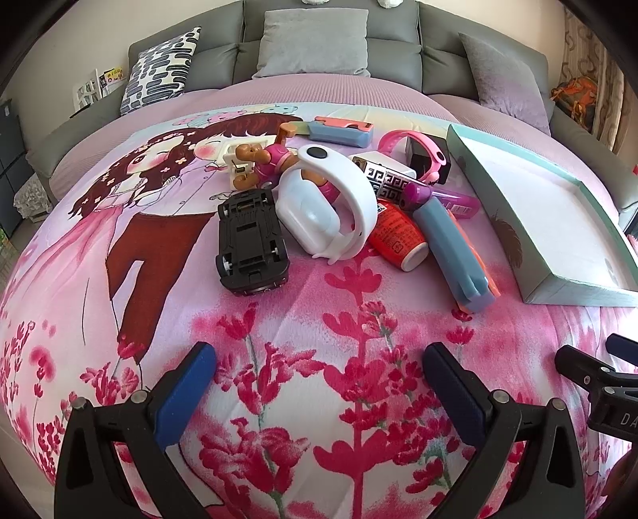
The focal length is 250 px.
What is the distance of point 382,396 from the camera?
9.2 cm

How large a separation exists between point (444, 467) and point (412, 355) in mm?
57

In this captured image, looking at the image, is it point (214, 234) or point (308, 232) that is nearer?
point (308, 232)

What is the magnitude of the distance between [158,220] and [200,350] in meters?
0.129

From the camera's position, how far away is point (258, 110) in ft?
1.044

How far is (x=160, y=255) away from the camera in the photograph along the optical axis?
0.140 metres

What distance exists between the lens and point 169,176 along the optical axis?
0.687 ft

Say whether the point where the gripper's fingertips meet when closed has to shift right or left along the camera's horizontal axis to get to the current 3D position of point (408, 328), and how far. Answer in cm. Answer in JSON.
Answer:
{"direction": "right", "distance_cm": 4.4}

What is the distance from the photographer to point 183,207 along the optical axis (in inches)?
6.76

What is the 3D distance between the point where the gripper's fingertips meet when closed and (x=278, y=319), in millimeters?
27

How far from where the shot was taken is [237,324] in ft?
0.375

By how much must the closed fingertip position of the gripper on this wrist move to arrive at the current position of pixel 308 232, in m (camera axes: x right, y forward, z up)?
(-0.005, 0.000, 0.058)

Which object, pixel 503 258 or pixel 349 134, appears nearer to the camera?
pixel 503 258

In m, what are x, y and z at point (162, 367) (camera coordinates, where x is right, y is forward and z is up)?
(-0.077, 0.097, -0.046)

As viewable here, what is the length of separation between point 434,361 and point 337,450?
54mm

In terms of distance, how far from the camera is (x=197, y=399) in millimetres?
81

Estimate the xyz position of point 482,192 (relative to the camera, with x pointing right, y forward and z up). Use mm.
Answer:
(144, 170, 72)

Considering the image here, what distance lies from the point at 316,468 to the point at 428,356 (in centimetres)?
6.7

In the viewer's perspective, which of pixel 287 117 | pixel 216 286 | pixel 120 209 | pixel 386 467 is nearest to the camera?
pixel 386 467

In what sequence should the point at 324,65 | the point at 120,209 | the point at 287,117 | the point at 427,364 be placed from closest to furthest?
1. the point at 427,364
2. the point at 120,209
3. the point at 287,117
4. the point at 324,65

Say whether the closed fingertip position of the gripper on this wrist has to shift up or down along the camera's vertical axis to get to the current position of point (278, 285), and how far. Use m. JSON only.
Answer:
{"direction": "up", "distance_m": 0.030}

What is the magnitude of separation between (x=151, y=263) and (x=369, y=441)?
16.1cm

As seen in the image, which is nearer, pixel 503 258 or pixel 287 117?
pixel 503 258

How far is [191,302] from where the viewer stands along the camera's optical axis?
0.396 ft

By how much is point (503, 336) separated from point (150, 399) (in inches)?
6.55

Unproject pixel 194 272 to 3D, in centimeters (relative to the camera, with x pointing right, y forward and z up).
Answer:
(-7.4, 13.3, 0.2)

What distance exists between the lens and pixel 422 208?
129 mm
